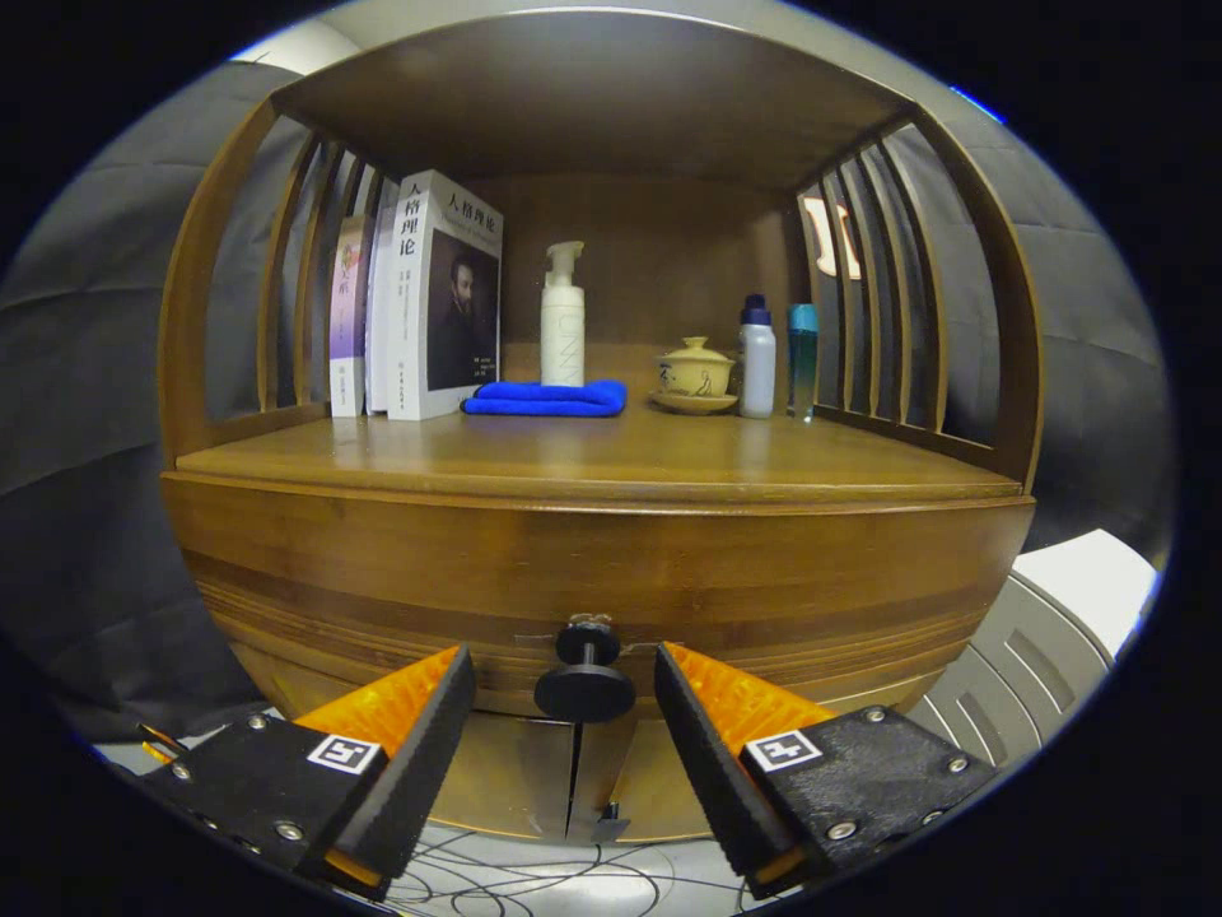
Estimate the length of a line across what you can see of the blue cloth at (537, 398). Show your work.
Actual size ≈ 13.6 cm
Opposite edges: (471, 398), (625, 398)
Apparent size = 625 - 471 = 154 px
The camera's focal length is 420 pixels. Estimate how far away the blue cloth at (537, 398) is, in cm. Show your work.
Distance = focal length · actual size / apparent size = 420 · 13.6 / 154 = 37.1 cm
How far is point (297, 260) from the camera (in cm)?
27.4
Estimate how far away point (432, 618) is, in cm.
16.9
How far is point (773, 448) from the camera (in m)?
0.227
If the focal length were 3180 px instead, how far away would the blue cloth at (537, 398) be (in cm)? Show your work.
Distance = focal length · actual size / apparent size = 3180 · 13.6 / 154 = 280.8 cm
